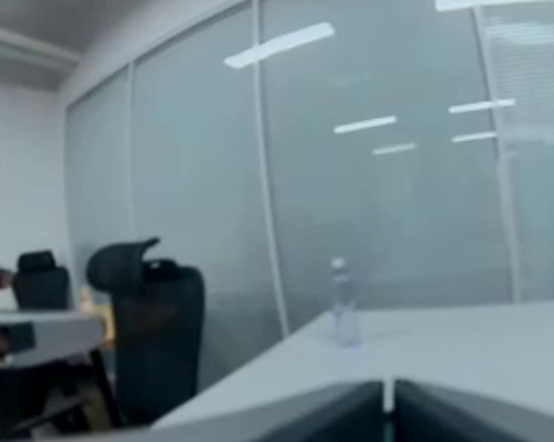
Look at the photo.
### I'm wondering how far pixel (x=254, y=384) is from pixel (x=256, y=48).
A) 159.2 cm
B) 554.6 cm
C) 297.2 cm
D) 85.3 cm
A

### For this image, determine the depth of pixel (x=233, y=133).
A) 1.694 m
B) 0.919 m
A

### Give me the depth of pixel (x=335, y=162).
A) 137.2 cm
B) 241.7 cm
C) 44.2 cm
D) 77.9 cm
A

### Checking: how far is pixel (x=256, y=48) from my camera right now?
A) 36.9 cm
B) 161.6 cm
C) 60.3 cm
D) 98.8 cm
B

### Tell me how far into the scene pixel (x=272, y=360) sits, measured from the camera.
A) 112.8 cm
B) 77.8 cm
B

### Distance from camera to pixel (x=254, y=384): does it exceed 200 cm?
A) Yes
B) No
B

